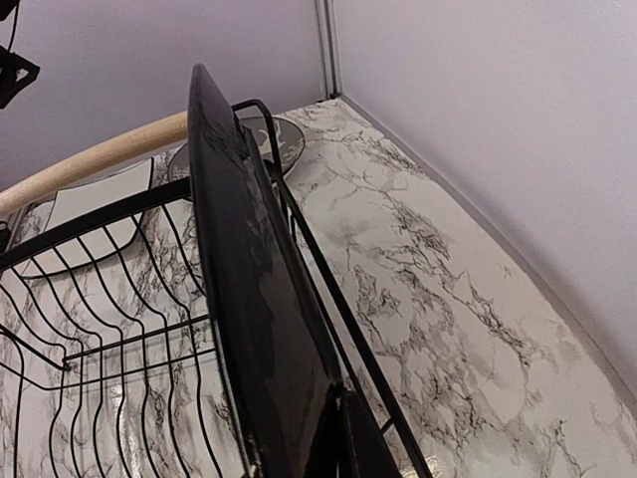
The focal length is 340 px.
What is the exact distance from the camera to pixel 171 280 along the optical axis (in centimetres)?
37.6

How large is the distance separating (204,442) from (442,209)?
360mm

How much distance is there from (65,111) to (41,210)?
20.4 centimetres

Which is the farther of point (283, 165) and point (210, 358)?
point (283, 165)

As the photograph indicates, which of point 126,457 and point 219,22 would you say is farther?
point 219,22

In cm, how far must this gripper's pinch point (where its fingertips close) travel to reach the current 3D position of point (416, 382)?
20.4

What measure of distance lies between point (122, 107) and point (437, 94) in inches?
22.47

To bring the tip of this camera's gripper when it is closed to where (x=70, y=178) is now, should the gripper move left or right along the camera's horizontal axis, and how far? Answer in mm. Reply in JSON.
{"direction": "left", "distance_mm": 171}

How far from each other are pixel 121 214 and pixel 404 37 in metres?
0.424

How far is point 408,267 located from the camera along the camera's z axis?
348 mm

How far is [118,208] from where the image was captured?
0.751ft

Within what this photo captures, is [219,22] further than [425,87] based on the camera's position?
Yes

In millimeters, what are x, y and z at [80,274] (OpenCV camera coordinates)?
(-319, 52, 401)

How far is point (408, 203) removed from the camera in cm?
41.5

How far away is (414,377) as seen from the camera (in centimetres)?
26.6

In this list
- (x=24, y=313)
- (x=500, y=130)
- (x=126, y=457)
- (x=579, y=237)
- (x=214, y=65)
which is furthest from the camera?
(x=214, y=65)

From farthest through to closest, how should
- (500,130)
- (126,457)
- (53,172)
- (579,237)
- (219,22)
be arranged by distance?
(219,22) > (500,130) > (579,237) > (126,457) > (53,172)

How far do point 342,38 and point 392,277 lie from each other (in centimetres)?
49.7

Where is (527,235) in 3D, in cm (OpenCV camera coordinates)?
(24.2, -0.2, 33.1)

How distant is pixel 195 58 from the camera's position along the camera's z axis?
575 mm

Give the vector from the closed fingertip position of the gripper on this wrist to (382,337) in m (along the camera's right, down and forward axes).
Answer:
(0.065, 0.039, 0.204)

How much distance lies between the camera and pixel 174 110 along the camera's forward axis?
0.628m

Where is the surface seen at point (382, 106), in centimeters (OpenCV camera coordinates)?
(12.7, -22.8, 56.2)

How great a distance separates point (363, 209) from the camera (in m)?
0.416

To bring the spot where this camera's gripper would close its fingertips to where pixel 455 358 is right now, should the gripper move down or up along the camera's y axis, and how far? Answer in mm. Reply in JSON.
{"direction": "down", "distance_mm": 55}

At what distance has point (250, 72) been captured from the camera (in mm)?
636

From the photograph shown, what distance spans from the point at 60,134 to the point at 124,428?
594 millimetres
